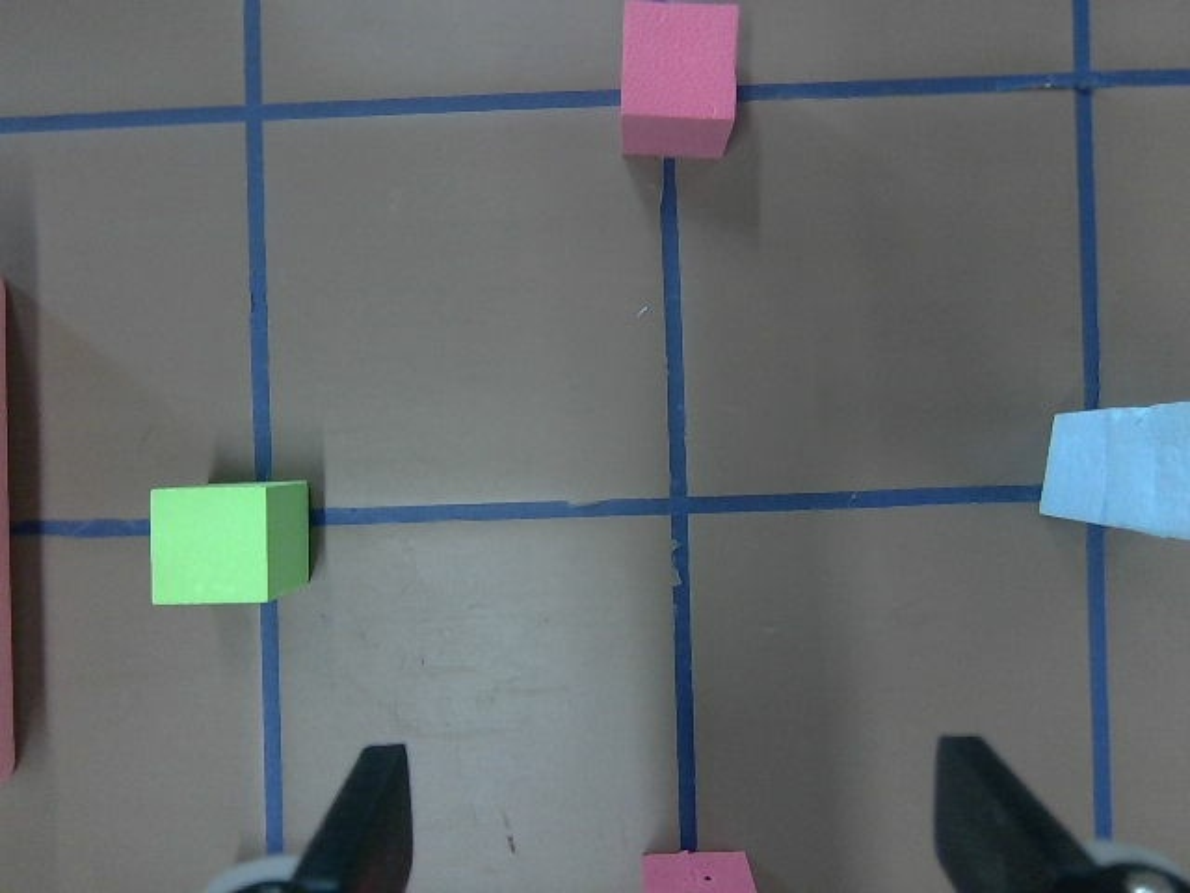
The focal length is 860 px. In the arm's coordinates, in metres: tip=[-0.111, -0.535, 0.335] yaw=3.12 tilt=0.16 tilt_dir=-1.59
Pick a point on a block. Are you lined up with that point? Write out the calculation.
Block: pixel (679, 45)
Spot straight below the gripper: (628, 578)
Offset right in the image ≈ 0.030 m
Offset up in the image ≈ 0.279 m
Image right, in the arm's axes = (cos(yaw), sin(yaw)) = (cos(3.12), sin(3.12)) = (-1.000, 0.022)
Image up, in the arm's axes = (-sin(yaw), cos(yaw)) = (-0.022, -1.000)
Move = offset right × image right + offset up × image up = 0.030 × (-1.000, 0.022) + 0.279 × (-0.022, -1.000) = (-0.036, -0.278) m
Goal = tip + move = (-0.111, -0.535) + (-0.036, -0.278) = (-0.147, -0.813) m
Distance to move = √((-0.036)² + (-0.278)²) = 0.280 m
Lined up (within 0.02 m)? 0.280 ≥ 0.02, so no
